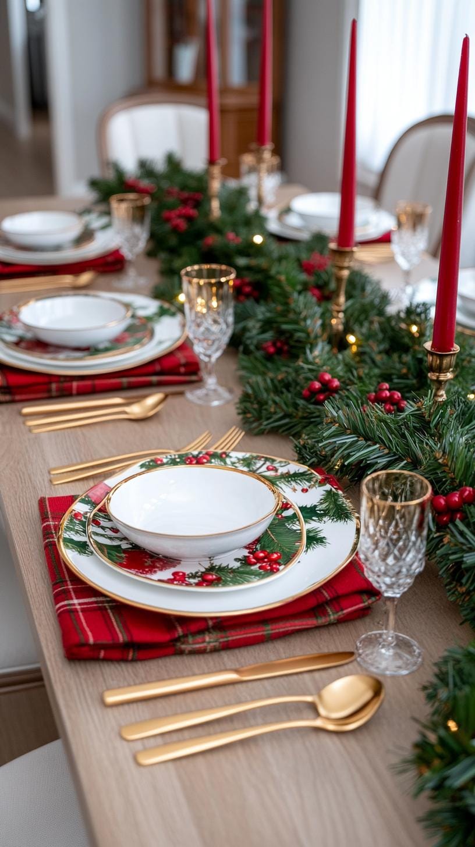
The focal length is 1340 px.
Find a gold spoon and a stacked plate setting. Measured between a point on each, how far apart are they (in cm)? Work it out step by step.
Gold spoon: at (324, 705), depth ≈ 100.6 cm
Stacked plate setting: at (211, 534), depth ≈ 108.2 cm
Offset in the image plane ≈ 15.0 cm
Depth offset = 108.2 - 100.6 = 7.6 cm
Total distance = √(offset in the image plane² + depth offset²) = √(15.0² + 7.6²) = 16.8 cm
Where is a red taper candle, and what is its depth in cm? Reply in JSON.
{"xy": [452, 219], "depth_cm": 118.0}
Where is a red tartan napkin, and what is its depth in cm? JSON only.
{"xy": [181, 633], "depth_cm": 106.3}
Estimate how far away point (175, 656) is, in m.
1.064
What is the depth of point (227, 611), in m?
1.068
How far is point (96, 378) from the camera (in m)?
1.544
